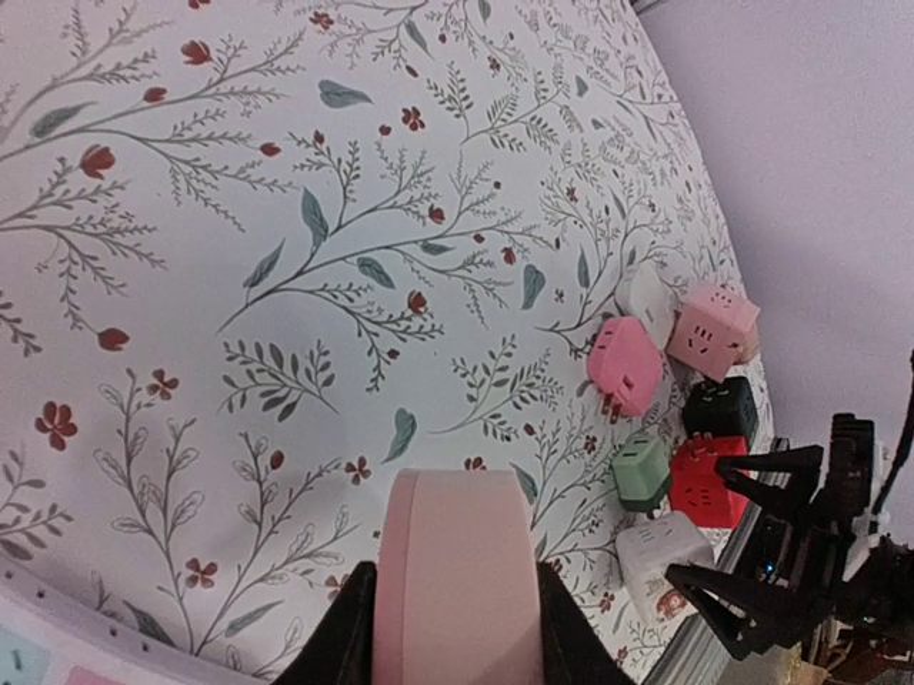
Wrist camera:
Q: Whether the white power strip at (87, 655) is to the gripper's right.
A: No.
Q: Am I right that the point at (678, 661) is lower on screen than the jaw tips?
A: Yes.
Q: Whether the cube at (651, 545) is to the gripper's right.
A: Yes.
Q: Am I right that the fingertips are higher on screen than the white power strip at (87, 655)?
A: Yes.
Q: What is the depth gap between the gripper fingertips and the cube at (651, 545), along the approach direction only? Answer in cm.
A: 14.5 cm.
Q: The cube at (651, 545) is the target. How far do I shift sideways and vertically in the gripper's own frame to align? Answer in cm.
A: Right 13.5 cm / down 16.7 cm.
